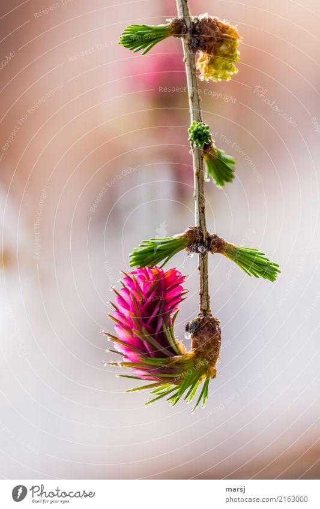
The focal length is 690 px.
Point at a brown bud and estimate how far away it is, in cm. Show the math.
Position in the image: (206, 340)
Edges: (202, 316), (213, 376)
Apparent size = √((213 - 202)² + (376 - 316)²) = 61 px
Real size ≈ 1.1 cm
Depth = focal length · real size / apparent size = 690 · 1.1 / 61 = 12.4 cm
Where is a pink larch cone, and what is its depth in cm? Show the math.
Position in the image: (159, 339)
Edges: (130, 273), (196, 404)
Apparent size = √((196 - 130)² + (404 - 273)²) = 147 px
Real size ≈ 2.6 cm
Depth = focal length · real size / apparent size = 690 · 2.6 / 147 = 12.2 cm
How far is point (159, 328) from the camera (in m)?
0.120
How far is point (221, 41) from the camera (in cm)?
11.7
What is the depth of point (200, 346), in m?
0.120
